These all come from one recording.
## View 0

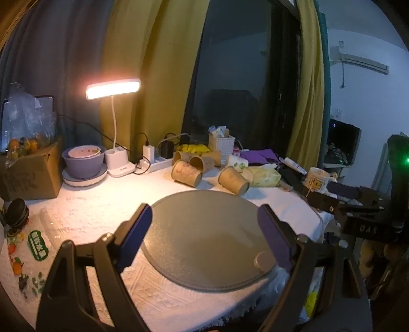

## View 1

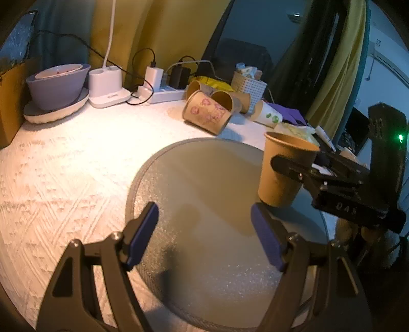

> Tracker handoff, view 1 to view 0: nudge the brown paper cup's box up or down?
down
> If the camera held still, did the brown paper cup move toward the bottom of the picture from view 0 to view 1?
no
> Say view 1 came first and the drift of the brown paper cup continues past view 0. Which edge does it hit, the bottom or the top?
the bottom
